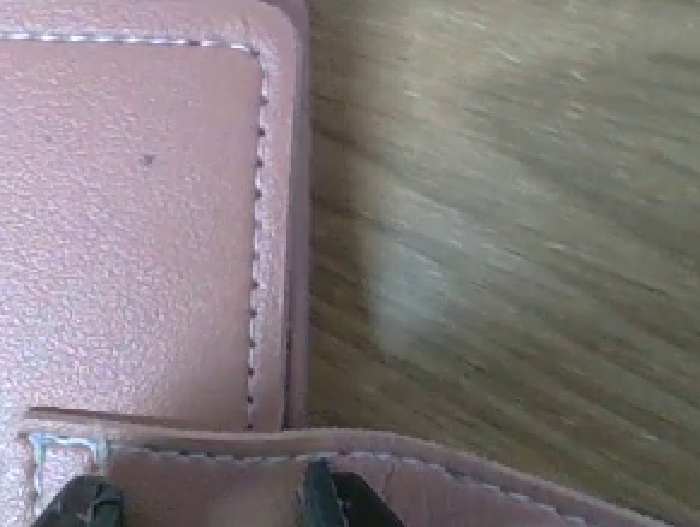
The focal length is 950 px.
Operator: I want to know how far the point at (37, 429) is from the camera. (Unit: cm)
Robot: It's about 9.3 cm away.
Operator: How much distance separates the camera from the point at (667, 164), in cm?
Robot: About 8.5 cm from the camera.
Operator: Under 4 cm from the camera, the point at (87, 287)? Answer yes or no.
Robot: no
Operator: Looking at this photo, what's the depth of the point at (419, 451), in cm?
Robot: It's roughly 9.1 cm from the lens.
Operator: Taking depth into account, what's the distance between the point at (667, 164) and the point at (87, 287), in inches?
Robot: About 2.1 in apart.
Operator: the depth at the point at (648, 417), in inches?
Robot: Roughly 3.5 in.
